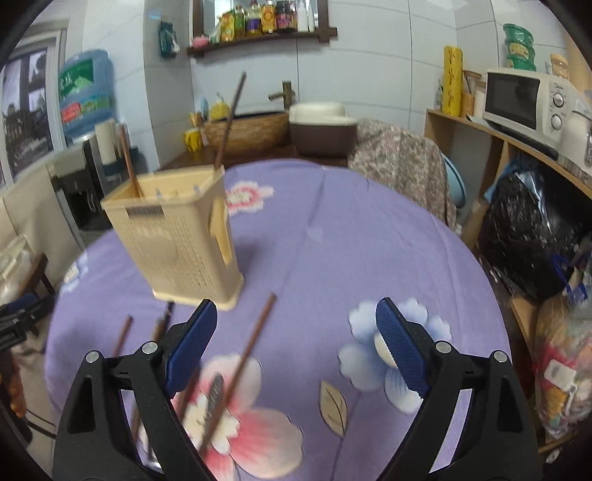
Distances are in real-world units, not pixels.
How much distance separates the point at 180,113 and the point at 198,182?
3.345ft

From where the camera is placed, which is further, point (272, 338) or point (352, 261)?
point (352, 261)

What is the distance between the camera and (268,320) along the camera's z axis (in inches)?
9.82

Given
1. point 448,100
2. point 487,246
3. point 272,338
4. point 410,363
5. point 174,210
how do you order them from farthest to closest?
point 448,100, point 487,246, point 272,338, point 174,210, point 410,363

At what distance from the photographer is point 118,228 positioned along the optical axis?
0.657 feet

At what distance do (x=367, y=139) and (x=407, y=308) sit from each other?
71.0cm

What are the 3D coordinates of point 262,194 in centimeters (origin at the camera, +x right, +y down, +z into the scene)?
(-7.6, -10.0, 50.0)

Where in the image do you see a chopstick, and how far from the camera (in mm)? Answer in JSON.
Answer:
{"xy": [244, 355], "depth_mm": 213}

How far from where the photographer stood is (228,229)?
250mm

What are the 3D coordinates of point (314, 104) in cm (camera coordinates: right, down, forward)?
(5.6, -41.9, 62.4)

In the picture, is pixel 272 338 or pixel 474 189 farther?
pixel 474 189

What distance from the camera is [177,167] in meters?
0.81

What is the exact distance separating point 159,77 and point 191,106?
1.021 feet

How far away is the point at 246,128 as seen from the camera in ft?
2.37

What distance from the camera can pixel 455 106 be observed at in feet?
2.36

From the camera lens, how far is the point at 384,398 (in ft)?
0.54

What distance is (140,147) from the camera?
2.612ft

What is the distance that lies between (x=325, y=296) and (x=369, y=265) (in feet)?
0.28

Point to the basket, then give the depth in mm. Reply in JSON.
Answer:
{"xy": [178, 244], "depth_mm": 203}
